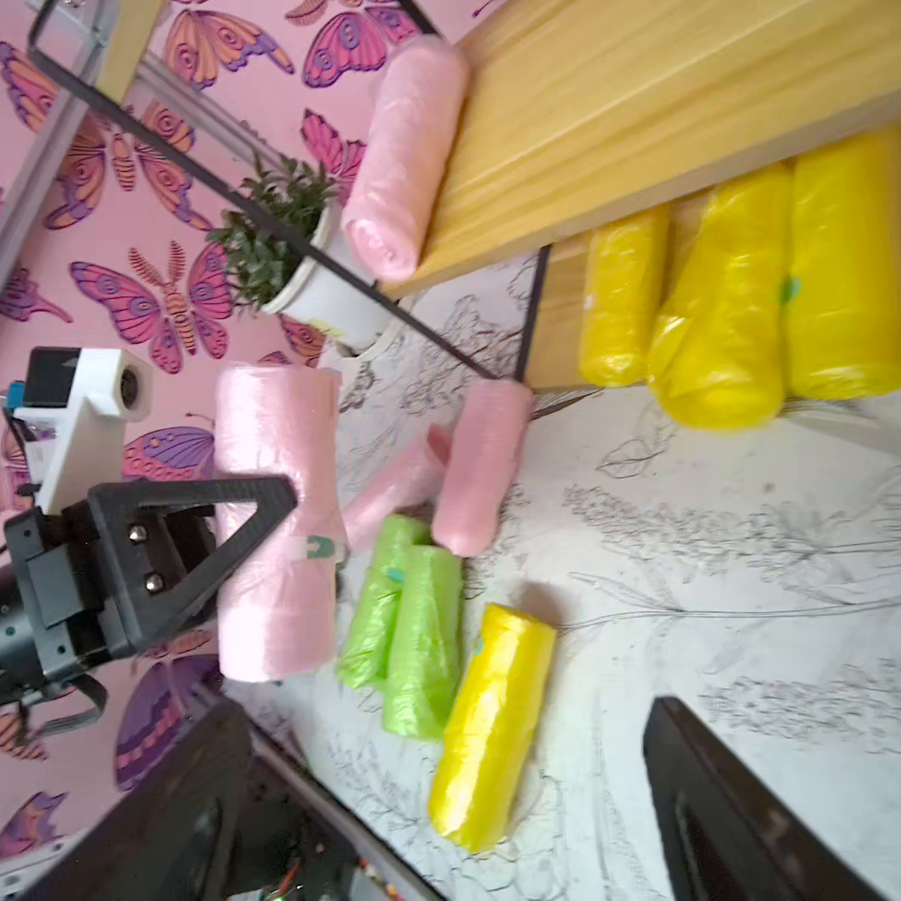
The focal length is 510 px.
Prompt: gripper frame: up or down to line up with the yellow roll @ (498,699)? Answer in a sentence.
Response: Move the gripper down.

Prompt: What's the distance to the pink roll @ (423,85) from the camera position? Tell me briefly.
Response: Estimated at 30.6 cm.

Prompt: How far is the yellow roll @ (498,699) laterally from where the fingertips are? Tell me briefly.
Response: Around 3.4 cm right.

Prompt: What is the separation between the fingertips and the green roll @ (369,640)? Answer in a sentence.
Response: I estimate 36.2 cm.

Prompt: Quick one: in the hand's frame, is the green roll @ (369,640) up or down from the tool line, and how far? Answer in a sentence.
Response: Move 24.8 cm down.

